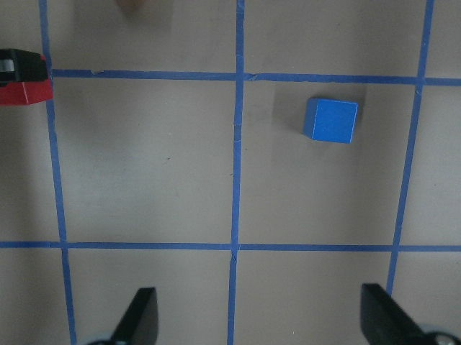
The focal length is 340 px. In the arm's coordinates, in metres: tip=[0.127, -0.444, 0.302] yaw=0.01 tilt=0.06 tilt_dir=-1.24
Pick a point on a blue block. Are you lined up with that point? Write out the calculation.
Blue block: at (330, 118)
Going straight down, the gripper lands at: (237, 177)
Offset right in the picture ≈ 0.112 m
Offset up in the picture ≈ 0.080 m
Picture right, in the arm's axes = (cos(yaw), sin(yaw)) = (cos(0.01), sin(0.01)) = (1.000, 0.010)
Picture up, in the arm's axes = (-sin(yaw), cos(yaw)) = (-0.010, 1.000)
Move = offset right × picture right + offset up × picture up = 0.112 × (1.000, 0.010) + 0.080 × (-0.010, 1.000) = (0.111, 0.081) m
Target = tip + move = (0.127, -0.444) + (0.111, 0.081) = (0.238, -0.363) m
Distance to move = √(0.111² + 0.081²) = 0.137 m
Lined up (within 0.02 m)? 0.137 ≥ 0.02, so no
